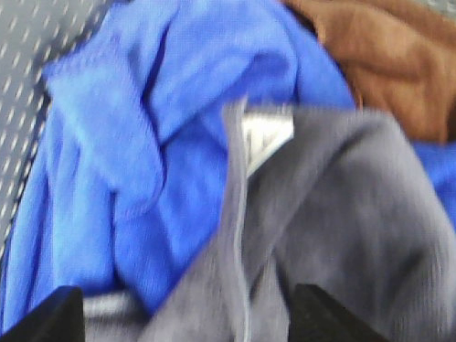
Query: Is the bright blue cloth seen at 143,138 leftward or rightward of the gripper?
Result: left
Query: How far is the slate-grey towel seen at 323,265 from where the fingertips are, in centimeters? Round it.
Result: 10
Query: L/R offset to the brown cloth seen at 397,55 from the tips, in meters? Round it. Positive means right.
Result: 0.11
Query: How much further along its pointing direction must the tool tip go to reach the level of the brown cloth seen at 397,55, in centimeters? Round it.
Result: 15
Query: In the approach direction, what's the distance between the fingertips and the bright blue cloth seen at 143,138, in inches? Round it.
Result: 4
